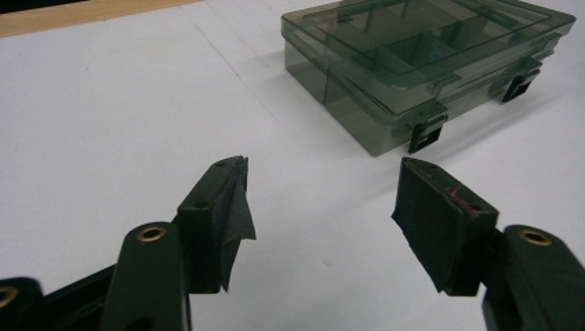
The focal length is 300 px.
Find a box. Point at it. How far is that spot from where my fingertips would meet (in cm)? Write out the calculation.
Where the fingertips would meet: pixel (318, 185), depth ≈ 11.4 cm
Box: pixel (400, 62), depth ≈ 21.7 cm
Ahead = object depth - fingertip depth = 21.7 - 11.4 = 10.3 cm
Right of the fingertips ≈ 6.9 cm
Down from the fingertips ≈ -8.3 cm
Distance = √(ahead² + right² + down²) = √(10.3² + 6.9² + (-8.3)²) = 14.9 cm
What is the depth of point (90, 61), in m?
0.268
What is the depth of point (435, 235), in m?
0.080
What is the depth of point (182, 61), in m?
0.276
